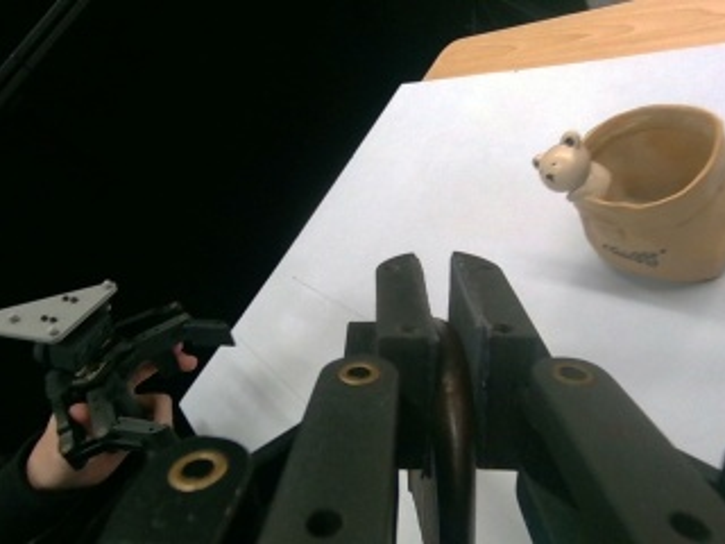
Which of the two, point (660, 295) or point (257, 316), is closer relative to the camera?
point (660, 295)

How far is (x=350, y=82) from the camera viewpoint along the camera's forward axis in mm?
1285

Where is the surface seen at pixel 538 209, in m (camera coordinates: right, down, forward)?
(0.138, -0.049, 0.379)

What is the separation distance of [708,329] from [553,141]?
212mm

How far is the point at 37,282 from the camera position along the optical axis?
1.00 meters

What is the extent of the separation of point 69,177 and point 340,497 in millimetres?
1118

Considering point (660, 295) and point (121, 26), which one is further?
point (121, 26)

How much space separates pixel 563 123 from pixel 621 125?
0.15m

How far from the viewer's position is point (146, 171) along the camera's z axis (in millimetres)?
1059

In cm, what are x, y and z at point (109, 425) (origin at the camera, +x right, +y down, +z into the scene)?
(-17.8, 10.8, 35.7)

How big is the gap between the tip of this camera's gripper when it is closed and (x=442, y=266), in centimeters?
31.5

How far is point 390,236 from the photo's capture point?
49.6 cm

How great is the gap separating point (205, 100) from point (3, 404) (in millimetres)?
752

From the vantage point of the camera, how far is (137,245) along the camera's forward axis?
1083mm

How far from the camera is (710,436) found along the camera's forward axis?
227 millimetres

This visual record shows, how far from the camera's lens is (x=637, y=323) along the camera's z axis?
0.28m

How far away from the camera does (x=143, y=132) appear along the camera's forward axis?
104.2cm

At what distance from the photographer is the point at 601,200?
25.0cm

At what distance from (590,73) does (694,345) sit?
273 mm

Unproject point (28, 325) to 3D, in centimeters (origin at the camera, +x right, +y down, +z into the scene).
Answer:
(-22.5, 3.6, 34.4)

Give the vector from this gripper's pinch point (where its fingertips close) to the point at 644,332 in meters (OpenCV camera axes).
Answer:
(0.148, 0.028, 0.163)

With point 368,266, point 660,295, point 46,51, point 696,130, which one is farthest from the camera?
point 46,51

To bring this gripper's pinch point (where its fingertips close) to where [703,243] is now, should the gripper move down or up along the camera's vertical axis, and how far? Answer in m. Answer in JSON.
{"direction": "up", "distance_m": 0.021}

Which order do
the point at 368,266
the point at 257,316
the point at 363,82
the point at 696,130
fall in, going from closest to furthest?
the point at 696,130
the point at 368,266
the point at 257,316
the point at 363,82

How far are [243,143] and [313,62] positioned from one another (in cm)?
27.5

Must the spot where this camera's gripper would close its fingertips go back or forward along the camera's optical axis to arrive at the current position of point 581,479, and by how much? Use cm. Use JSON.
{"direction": "back", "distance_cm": 6.0}

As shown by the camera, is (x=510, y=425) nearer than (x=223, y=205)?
Yes
